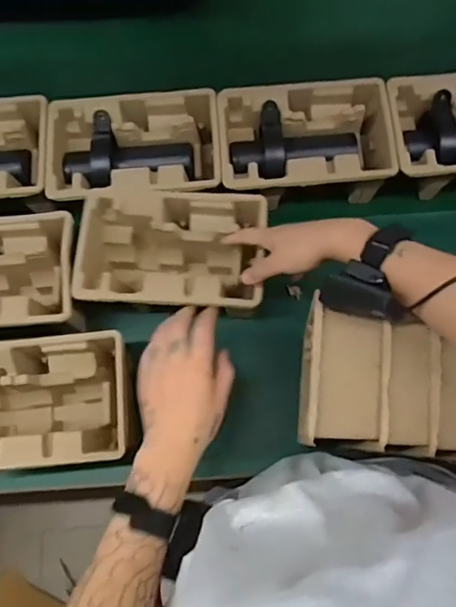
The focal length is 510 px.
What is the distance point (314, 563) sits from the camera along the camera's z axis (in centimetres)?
30.2

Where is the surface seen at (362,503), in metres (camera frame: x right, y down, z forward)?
(0.100, 0.149, 0.375)

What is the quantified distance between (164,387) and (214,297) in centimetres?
14.4

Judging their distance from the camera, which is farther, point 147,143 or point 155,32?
point 155,32

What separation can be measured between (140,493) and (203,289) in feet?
0.790

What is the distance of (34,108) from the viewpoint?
0.690 m

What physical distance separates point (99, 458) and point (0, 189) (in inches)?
14.10

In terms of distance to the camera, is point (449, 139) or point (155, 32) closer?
point (449, 139)

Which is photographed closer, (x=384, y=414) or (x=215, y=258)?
(x=384, y=414)

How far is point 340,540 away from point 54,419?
0.462 metres

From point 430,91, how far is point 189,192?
34.5 cm

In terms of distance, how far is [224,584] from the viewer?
0.284 meters

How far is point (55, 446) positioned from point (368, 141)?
0.565m

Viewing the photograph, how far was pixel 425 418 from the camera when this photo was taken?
443mm

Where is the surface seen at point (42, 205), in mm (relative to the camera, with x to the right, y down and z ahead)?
(-262, -139, 723)

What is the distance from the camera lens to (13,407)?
26.21 inches

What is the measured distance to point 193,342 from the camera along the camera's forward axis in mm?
499

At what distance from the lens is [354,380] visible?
0.457m

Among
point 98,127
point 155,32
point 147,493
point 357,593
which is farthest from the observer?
point 155,32

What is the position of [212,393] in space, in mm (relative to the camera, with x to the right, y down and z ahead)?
(-15, 88, 497)

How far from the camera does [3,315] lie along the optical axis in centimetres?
61.5

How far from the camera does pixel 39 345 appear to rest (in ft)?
1.970

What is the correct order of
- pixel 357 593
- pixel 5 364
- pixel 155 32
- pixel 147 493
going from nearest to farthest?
pixel 357 593 < pixel 147 493 < pixel 5 364 < pixel 155 32
